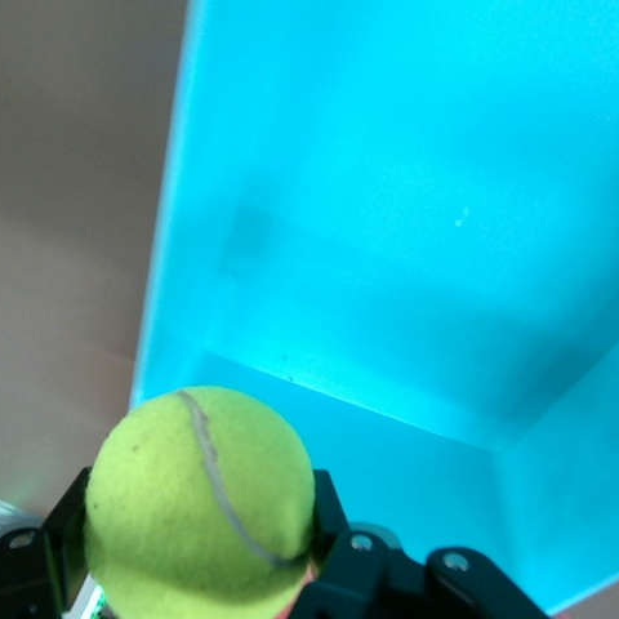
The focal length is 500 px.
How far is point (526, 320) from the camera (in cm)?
28.3
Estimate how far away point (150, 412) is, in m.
0.134
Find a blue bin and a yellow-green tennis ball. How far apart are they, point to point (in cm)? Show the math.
Blue bin: pixel (402, 252), depth ~ 27.4 cm
Yellow-green tennis ball: pixel (200, 489), depth ~ 11.4 cm
Offset across the image ~ 12.3 cm
Depth offset = 27.4 - 11.4 = 16.0 cm
Distance = sqrt(offset across the image**2 + depth offset**2) = sqrt(12.3**2 + 16.0**2) = 20.2 cm
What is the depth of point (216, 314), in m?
0.326
